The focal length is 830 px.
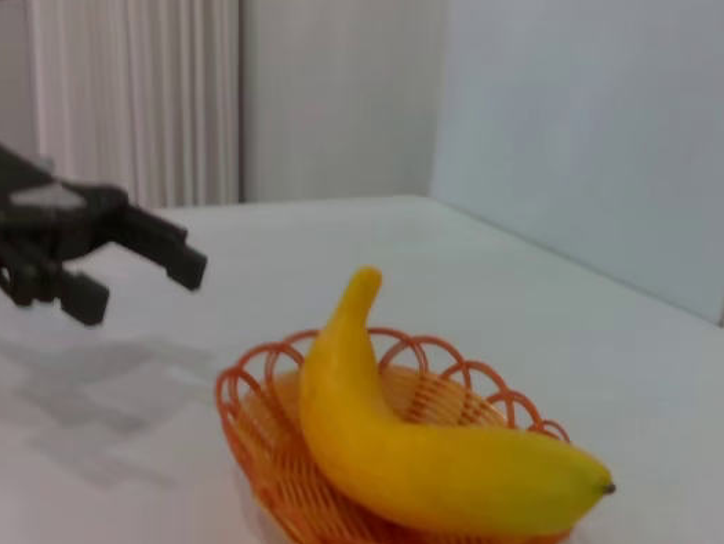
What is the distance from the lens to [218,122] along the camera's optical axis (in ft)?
6.54

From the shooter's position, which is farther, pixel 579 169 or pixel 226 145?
pixel 226 145

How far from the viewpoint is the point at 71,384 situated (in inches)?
19.28

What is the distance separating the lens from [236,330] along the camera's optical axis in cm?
57.5

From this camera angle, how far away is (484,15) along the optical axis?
0.88 m

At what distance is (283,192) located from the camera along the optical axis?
1.85 meters

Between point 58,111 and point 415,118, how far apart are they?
90.6cm

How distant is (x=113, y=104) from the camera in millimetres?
1875

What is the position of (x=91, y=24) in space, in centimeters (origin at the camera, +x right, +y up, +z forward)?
(-56.1, 51.6, 178.0)

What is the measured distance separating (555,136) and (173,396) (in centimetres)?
47.1

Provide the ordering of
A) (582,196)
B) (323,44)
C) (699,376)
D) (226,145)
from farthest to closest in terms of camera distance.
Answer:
(226,145) → (323,44) → (582,196) → (699,376)

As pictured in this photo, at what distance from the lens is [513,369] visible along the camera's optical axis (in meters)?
0.54

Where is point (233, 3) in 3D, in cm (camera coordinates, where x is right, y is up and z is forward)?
(-28.6, 60.0, 189.0)

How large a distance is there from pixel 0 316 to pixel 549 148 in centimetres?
50.0

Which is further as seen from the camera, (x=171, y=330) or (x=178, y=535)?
(x=171, y=330)

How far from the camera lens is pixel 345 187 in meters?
1.57

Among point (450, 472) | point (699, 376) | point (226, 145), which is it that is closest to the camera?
point (450, 472)

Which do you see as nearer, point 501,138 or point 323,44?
point 501,138

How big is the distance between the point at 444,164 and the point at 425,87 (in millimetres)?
338

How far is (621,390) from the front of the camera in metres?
0.53

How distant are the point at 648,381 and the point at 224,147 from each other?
63.62 inches

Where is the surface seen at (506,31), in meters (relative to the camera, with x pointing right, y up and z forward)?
(0.147, 0.245, 0.843)

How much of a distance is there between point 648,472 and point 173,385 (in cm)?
26.9
